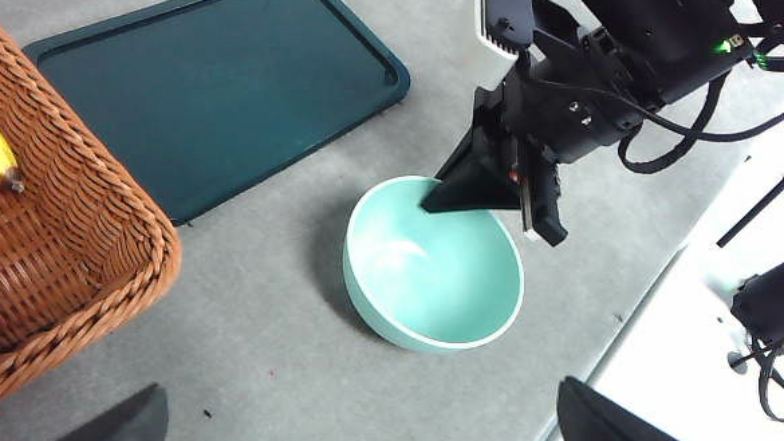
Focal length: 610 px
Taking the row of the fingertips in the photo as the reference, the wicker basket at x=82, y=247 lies above it.
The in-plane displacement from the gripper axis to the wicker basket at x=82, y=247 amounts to 161 mm left and 48 mm down.
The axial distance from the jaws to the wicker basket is 220 mm.
